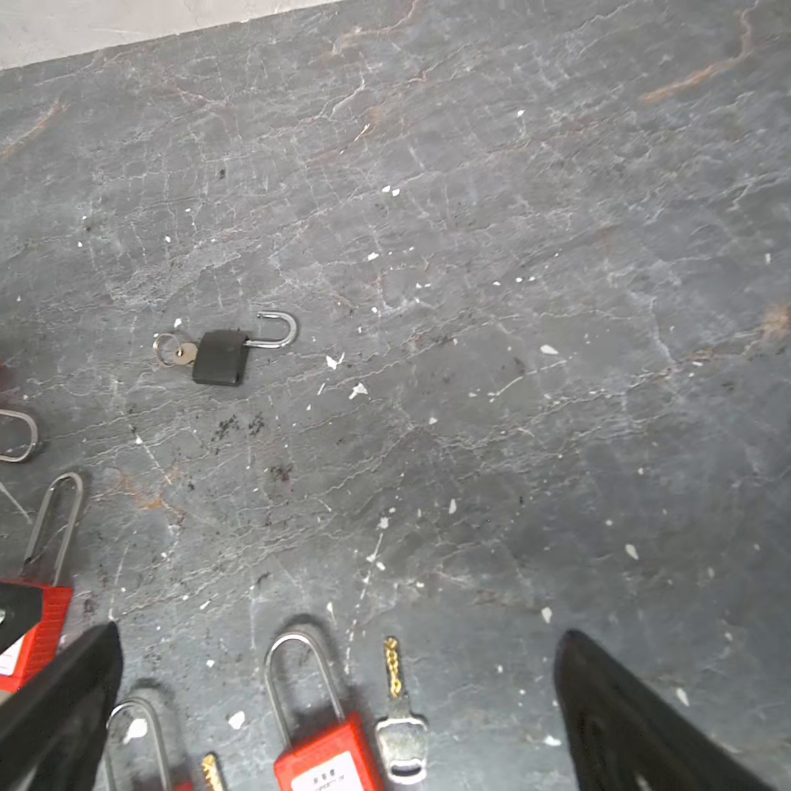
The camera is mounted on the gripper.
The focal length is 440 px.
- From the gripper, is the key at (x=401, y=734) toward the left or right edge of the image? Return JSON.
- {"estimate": "right"}
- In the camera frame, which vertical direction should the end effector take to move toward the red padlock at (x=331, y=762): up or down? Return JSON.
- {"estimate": "down"}
